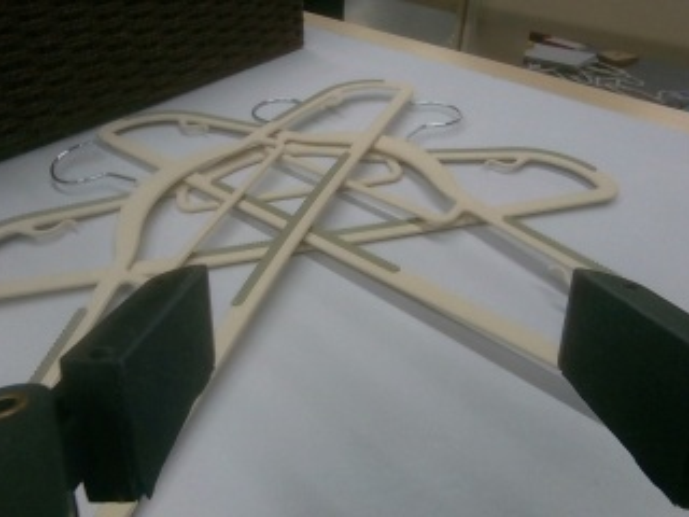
What is the Euclidean distance between point column 31, row 132 and point column 197, row 119? [mm] Answer in JSON.
Answer:
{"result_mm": 123}
Can you measure point column 121, row 462 to point column 156, row 29? [mm] Answer in JSON.
Answer:
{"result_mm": 408}
Give the depth of point column 31, row 132 relative to the camera. [mm] Answer in JSON.
Answer:
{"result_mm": 353}
Tell me the distance between point column 252, row 418 and point column 479, row 130. [mm] Answer in JSON.
Answer:
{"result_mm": 279}
How far from the camera would you say point column 197, row 119 is? [mm] Answer in JSON.
Answer:
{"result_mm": 390}
Give me the depth of point column 156, row 29. [mm] Answer in JSON.
Answer:
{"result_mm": 387}
What's the depth of point column 121, row 462 in this frame? [mm] Answer in JSON.
Answer:
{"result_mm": 67}
